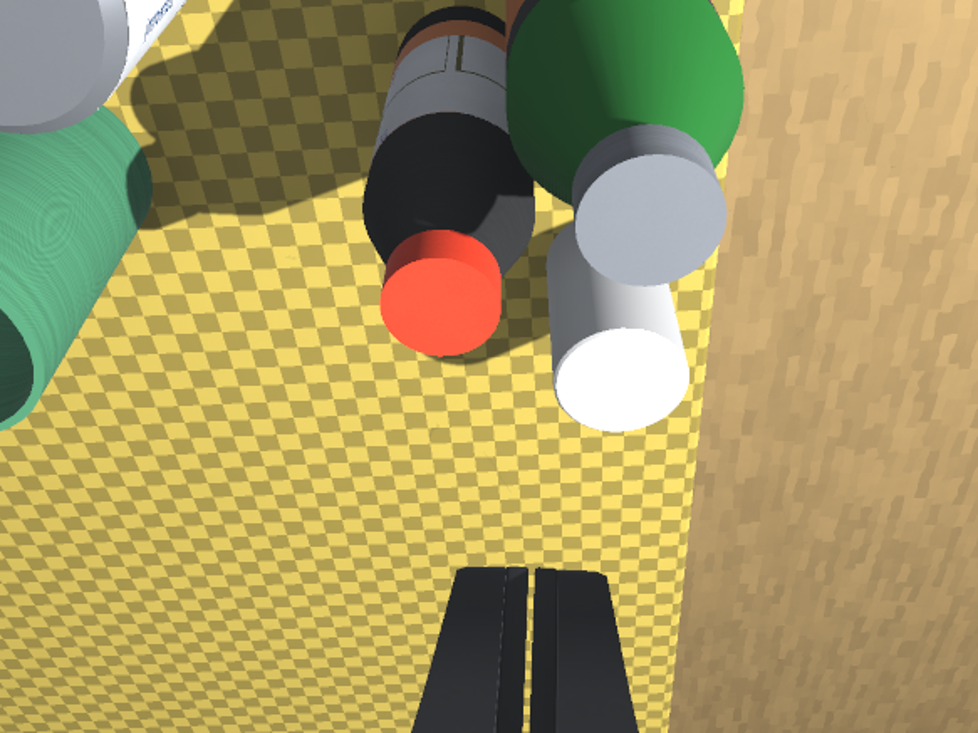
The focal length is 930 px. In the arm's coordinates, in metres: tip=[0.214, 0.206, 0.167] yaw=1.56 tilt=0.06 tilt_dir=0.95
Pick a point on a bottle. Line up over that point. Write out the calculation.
Bottle: at (621, 93)
Going straight down, the gripper lands at: (518, 66)
Error right in the picture ≈ 0.021 m
Error up in the picture ≈ 0.004 m
Picture right, in the arm's axes = (cos(yaw), sin(yaw)) = (cos(1.56), sin(1.56)) = (0.011, 1.000)
Picture up, in the arm's axes = (-sin(yaw), cos(yaw)) = (-1.000, 0.011)
Move = error right × picture right + error up × picture up = 0.021 × (0.011, 1.000) + 0.004 × (-1.000, 0.011) = (-0.004, 0.021) m
Target = tip + move = (0.214, 0.206) + (-0.004, 0.021) = (0.210, 0.227) m
Distance to move = √((-0.004)² + 0.021²) = 0.021 m
Already lined up (within 0.02 m)? 0.021 ≥ 0.02, so no
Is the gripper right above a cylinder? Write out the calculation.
Cylinder: at (611, 344)
Going straight down, the gripper lands at: (518, 66)
Error right in the picture ≈ 0.035 m
Error up in the picture ≈ -0.116 m
Picture right, in the arm's axes = (cos(yaw), sin(yaw)) = (cos(1.56), sin(1.56)) = (0.011, 1.000)
Picture up, in the arm's axes = (-sin(yaw), cos(yaw)) = (-1.000, 0.011)
Move = error right × picture right + error up × picture up = 0.035 × (0.011, 1.000) + (-0.116) × (-1.000, 0.011) = (0.116, 0.034) m
Target = tip + move = (0.214, 0.206) + (0.116, 0.034) = (0.330, 0.240) m
Distance to move = √(0.116² + 0.034²) = 0.121 m
Lined up (within 0.02 m)? 0.121 ≥ 0.02, so no
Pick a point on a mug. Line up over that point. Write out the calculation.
Mug: at (14, 249)
Going straight down, the gripper lands at: (518, 66)
Error right in the picture ≈ -0.151 m
Error up in the picture ≈ -0.070 m
Picture right, in the arm's axes = (cos(yaw), sin(yaw)) = (cos(1.56), sin(1.56)) = (0.011, 1.000)
Picture up, in the arm's axes = (-sin(yaw), cos(yaw)) = (-1.000, 0.011)
Move = error right × picture right + error up × picture up = -0.151 × (0.011, 1.000) + (-0.070) × (-1.000, 0.011) = (0.068, -0.152) m
Target = tip + move = (0.214, 0.206) + (0.068, -0.152) = (0.282, 0.054) m
Distance to move = √(0.068² + (-0.152)²) = 0.167 m
Already lined up (within 0.02 m)? 0.167 ≥ 0.02, so no
